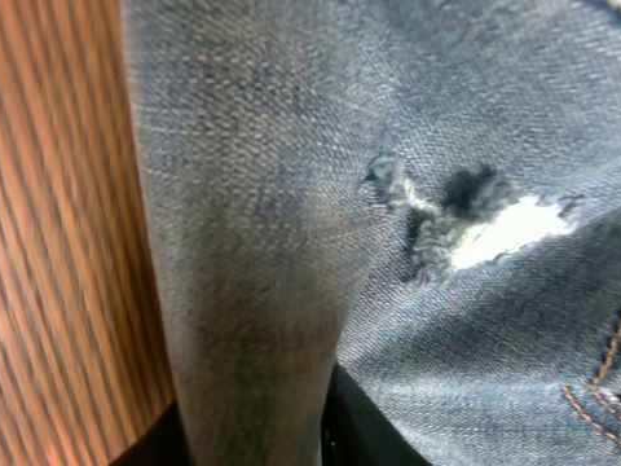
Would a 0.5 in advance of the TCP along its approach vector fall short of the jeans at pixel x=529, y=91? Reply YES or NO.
YES
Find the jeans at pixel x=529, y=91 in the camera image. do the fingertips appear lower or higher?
lower
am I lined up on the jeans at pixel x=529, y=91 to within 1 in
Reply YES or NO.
NO
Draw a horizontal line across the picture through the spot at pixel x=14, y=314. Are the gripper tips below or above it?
below
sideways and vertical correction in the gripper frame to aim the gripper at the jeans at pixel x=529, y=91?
2.3 in right and 2.3 in up
